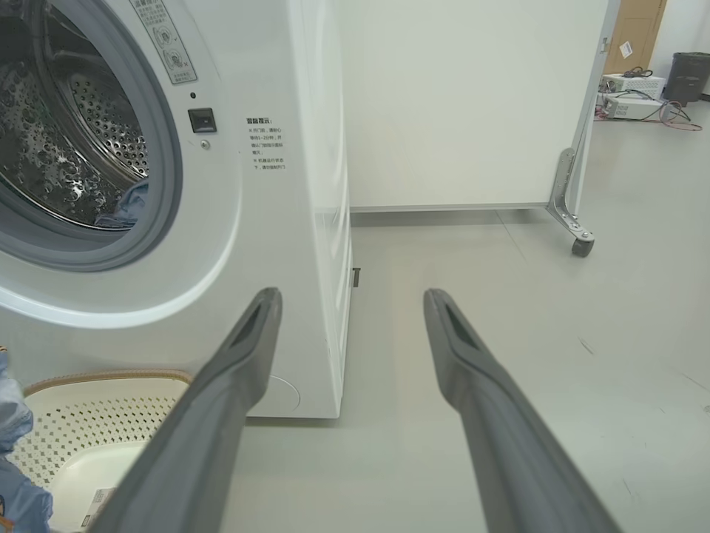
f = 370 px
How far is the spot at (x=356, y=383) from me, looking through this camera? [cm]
62.7 centimetres
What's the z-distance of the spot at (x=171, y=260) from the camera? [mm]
401 millimetres
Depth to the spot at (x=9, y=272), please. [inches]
16.6 inches
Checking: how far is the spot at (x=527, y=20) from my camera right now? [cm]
79.8 centimetres
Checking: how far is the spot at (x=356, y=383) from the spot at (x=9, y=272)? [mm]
521 millimetres
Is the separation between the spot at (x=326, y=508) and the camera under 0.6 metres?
yes
